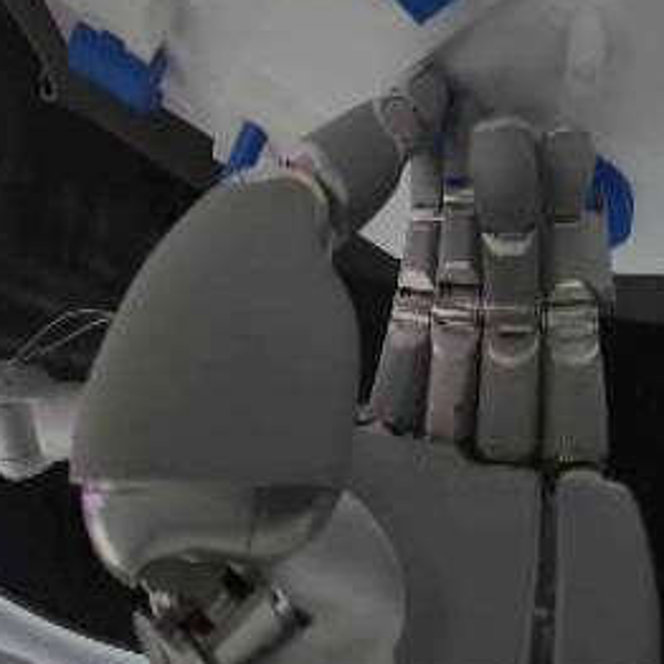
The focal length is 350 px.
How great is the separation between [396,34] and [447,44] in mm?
17

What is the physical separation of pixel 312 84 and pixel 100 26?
137mm

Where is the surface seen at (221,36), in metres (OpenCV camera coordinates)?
(-0.054, -0.107, 0.129)

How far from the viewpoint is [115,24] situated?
130mm

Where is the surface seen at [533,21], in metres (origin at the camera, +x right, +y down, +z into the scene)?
(0.052, -0.062, 0.062)

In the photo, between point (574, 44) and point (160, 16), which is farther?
point (160, 16)

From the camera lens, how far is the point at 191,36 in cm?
13.9

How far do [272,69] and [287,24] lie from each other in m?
0.034

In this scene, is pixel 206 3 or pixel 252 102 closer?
pixel 206 3

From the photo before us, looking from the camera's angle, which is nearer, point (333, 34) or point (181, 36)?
point (333, 34)

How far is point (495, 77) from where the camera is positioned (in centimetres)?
8.7

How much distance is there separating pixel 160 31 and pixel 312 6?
9.2cm

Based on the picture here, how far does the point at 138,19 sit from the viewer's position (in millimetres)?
116

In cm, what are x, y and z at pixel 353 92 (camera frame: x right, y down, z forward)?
(0.8, -7.8, 12.5)

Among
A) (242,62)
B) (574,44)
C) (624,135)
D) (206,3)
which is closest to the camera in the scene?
(574,44)

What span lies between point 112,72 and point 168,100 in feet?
0.274

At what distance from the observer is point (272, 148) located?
0.192 meters

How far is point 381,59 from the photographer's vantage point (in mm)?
98

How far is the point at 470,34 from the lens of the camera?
77 millimetres

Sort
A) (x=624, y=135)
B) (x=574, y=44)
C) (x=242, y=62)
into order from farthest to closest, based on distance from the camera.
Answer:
(x=242, y=62), (x=624, y=135), (x=574, y=44)

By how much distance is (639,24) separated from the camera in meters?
0.045

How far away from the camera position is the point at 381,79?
0.356 feet

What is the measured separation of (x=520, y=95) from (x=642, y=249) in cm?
10.4
